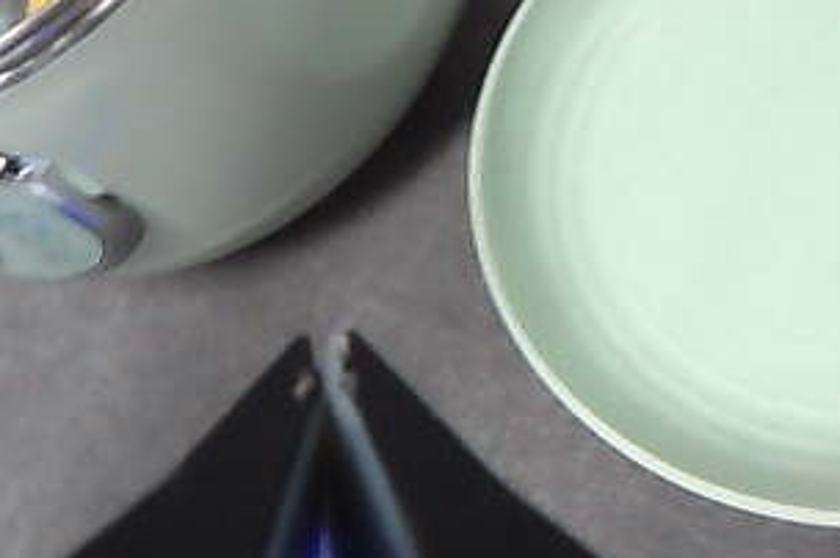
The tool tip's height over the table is 0.219 metres.
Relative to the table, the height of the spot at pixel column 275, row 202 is 0.040 metres.
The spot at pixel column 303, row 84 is 0.069 metres above the table.
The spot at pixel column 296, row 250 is 0.000 metres above the table.
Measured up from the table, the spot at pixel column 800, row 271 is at 0.000 metres.
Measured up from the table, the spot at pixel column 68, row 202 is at 0.093 metres.
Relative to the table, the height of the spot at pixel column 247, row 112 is 0.078 metres.
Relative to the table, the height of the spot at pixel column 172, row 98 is 0.100 metres.
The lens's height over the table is 0.332 metres.
